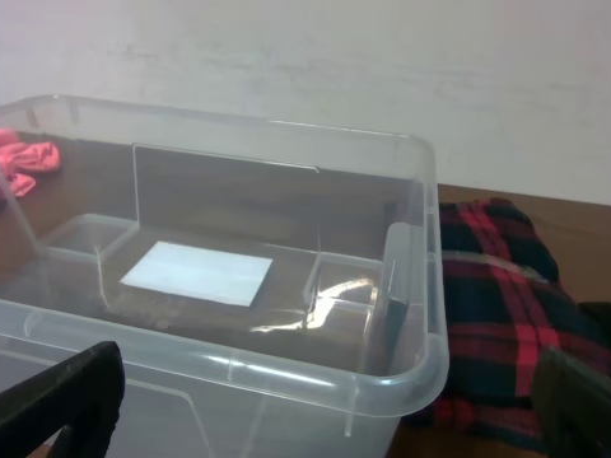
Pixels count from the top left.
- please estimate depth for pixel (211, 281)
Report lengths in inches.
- 14.8 inches
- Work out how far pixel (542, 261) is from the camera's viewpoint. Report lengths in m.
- 0.342 metres
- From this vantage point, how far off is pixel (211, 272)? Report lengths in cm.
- 38.7 centimetres
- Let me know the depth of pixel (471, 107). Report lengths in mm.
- 538 millimetres
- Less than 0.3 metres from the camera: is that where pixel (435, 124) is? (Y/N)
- N
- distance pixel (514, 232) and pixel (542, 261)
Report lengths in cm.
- 4.0 centimetres
